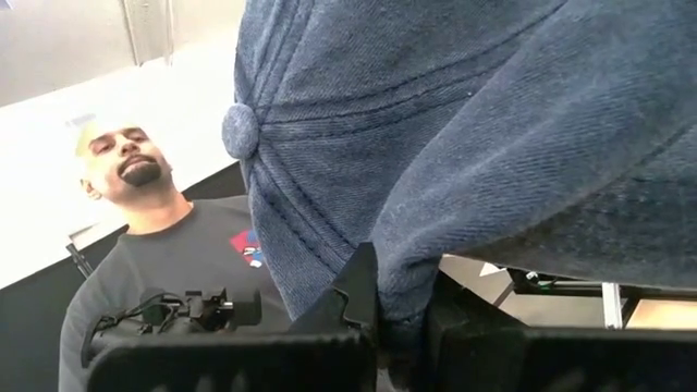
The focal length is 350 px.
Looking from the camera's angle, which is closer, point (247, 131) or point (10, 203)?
point (247, 131)

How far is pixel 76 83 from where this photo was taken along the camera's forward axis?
2.620 meters

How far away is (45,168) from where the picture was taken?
235.7cm

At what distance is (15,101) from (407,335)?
3.409 meters

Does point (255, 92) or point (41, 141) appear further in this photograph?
point (41, 141)

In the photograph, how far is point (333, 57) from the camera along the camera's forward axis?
0.112 meters

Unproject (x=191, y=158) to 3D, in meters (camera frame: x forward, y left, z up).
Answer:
(2.744, 1.279, 0.295)

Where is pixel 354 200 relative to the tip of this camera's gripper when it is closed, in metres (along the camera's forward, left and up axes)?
(0.010, 0.011, 0.017)

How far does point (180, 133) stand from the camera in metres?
2.788

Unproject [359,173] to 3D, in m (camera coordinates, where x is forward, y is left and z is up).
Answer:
(0.118, -0.002, 0.007)

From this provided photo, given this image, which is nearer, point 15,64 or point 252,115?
point 252,115

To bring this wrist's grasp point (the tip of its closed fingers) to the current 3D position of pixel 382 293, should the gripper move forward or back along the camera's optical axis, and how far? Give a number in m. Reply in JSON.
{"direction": "back", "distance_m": 0.031}

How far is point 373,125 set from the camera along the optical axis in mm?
113

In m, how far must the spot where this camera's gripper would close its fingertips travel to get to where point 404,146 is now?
0.035

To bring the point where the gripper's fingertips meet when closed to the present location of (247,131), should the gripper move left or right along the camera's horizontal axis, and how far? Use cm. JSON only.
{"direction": "left", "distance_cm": 4.8}

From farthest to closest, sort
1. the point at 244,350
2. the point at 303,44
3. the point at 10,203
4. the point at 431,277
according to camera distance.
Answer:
the point at 10,203 > the point at 303,44 > the point at 431,277 > the point at 244,350

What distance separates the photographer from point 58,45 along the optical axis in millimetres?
2396

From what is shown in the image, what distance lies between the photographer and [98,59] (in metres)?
2.632

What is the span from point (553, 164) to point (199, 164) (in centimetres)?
296.0

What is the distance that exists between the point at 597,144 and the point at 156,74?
11.204 feet

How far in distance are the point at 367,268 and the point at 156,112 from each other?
10.502ft

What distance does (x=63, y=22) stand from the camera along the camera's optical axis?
2.332 m

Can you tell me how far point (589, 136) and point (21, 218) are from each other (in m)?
3.045

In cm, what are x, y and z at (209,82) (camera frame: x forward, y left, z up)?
(298.5, 123.6, 97.0)

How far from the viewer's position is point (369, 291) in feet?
0.238

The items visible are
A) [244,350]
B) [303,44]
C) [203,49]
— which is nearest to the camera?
[244,350]
